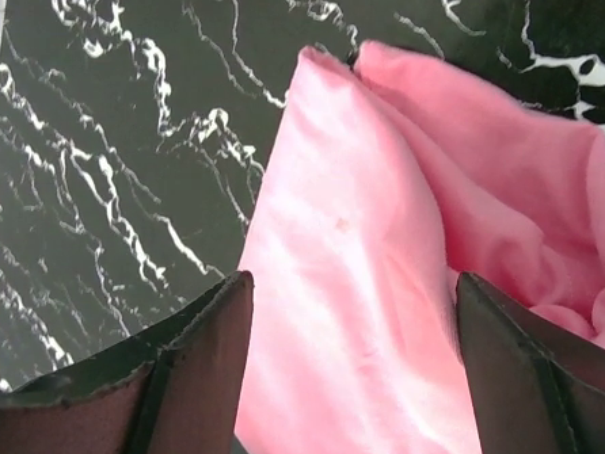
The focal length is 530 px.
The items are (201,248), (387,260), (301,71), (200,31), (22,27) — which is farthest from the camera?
(22,27)

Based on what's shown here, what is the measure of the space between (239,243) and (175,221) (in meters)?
0.064

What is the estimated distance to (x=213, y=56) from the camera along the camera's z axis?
32.6cm

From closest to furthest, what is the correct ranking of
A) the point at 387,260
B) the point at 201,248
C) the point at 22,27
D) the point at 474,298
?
1. the point at 474,298
2. the point at 387,260
3. the point at 201,248
4. the point at 22,27

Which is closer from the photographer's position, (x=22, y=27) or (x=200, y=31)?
(x=200, y=31)

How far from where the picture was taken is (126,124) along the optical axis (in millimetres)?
398

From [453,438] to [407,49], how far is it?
0.171 meters

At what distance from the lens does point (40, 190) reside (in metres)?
0.505

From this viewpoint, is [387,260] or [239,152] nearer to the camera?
[387,260]

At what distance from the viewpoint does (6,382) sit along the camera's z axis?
0.646m

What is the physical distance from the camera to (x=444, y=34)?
0.228 m

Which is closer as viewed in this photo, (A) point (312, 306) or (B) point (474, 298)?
(B) point (474, 298)

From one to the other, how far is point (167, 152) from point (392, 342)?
0.224 metres

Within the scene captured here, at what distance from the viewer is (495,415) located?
0.351 ft

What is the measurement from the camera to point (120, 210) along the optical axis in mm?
424

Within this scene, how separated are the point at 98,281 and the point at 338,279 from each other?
285 mm

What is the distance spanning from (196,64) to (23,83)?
0.762 feet

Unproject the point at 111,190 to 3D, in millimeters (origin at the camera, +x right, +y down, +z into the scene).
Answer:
(-146, -28, 426)

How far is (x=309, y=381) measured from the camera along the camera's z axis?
0.274 m

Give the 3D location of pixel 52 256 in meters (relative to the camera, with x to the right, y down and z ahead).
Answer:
(-0.229, 0.027, 0.513)

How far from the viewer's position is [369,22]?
0.825 feet

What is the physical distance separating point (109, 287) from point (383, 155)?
0.317 meters

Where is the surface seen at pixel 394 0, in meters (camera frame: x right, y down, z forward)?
(0.043, -0.105, 0.241)
